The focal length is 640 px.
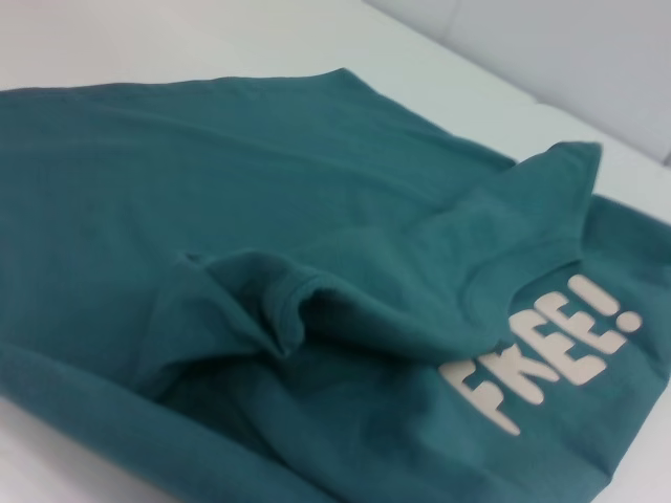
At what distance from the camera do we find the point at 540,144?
73.3cm

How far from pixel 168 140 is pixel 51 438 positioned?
260 mm

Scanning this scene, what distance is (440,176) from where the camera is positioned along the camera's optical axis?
0.540 metres

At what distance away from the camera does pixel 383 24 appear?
100.6 cm

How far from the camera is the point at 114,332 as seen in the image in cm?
28.3

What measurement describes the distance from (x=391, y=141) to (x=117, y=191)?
27.8 centimetres

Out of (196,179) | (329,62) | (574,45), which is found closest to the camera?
(196,179)

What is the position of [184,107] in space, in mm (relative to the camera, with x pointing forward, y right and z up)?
(504, -113, 117)

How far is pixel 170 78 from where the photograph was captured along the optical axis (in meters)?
0.548

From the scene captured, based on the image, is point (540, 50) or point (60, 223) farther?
point (540, 50)

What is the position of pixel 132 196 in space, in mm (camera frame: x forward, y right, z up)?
(377, -115, 35)

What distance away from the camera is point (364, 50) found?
2.742 ft

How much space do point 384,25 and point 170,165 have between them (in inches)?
26.76

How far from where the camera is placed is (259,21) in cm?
79.0

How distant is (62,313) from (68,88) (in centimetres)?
24.6

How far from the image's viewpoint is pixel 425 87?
2.567 feet

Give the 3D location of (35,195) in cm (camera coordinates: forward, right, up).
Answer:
(34.7, -15.8, 3.3)

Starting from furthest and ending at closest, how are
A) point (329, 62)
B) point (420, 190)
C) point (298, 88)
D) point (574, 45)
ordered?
point (574, 45) → point (329, 62) → point (298, 88) → point (420, 190)

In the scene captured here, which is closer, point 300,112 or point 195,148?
point 195,148

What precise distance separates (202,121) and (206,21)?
0.900 feet

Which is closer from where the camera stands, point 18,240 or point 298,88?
point 18,240

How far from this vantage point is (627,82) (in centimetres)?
85.2

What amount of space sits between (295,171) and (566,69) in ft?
1.965
